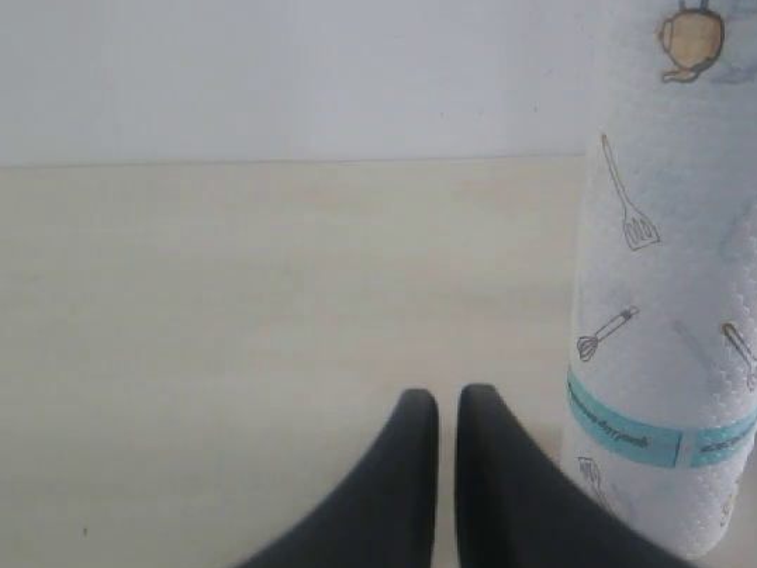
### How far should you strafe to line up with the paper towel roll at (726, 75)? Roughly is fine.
About 3 in right, I think.

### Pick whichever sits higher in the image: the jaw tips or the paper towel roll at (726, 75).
In the image, the paper towel roll at (726, 75) appears higher than the jaw tips.

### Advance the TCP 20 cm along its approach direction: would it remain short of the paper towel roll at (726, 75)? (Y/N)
N

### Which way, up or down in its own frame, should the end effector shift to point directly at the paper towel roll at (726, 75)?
Move the gripper up.

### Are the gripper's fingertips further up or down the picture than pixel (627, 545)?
In the picture, the gripper's fingertips appear further up.

